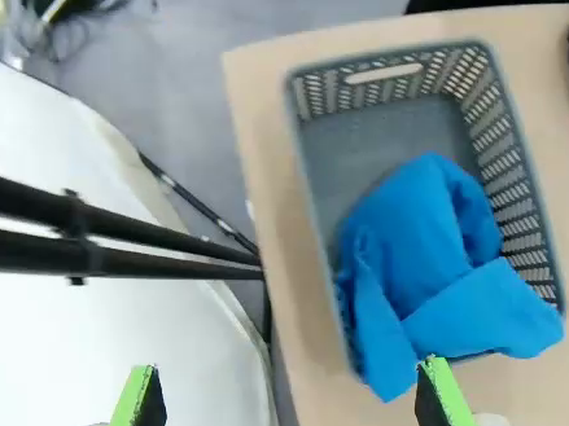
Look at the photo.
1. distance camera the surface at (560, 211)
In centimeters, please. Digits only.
52.2
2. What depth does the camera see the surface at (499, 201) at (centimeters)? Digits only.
48.9
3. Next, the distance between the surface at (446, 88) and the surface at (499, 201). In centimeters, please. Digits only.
15.2
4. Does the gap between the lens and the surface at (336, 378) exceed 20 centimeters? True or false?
True.
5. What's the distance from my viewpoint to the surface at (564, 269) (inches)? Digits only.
20.2
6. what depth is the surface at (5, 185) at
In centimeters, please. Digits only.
24.7
